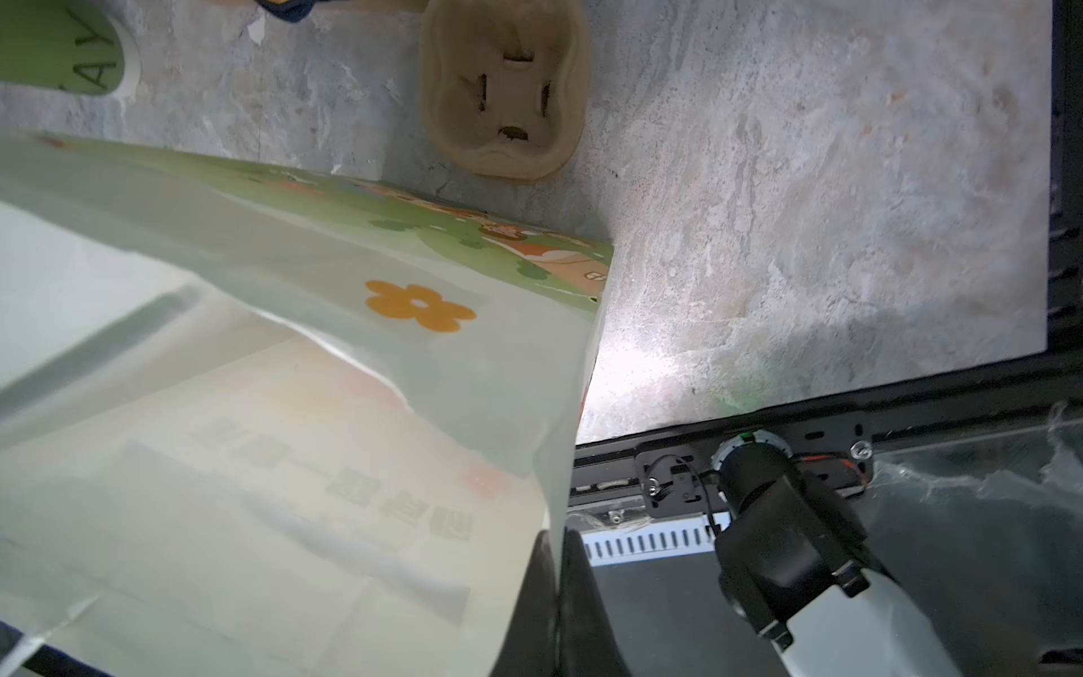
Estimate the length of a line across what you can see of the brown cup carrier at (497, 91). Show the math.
Real size ≈ 11.2 cm
Edge pixels: (422, 91), (587, 91)
Size in the image = 587 − 422 = 165 px
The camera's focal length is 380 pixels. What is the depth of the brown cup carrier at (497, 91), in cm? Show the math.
Depth = focal length × real size / size in the image = 380 × 11.2 / 165 = 25.8 cm
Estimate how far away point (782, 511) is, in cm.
24.3
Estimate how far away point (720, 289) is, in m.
0.325
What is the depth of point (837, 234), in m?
0.306
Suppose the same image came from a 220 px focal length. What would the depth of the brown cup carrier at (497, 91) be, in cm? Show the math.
Depth = focal length × real size / size in the image = 220 × 11.2 / 165 = 14.9 cm
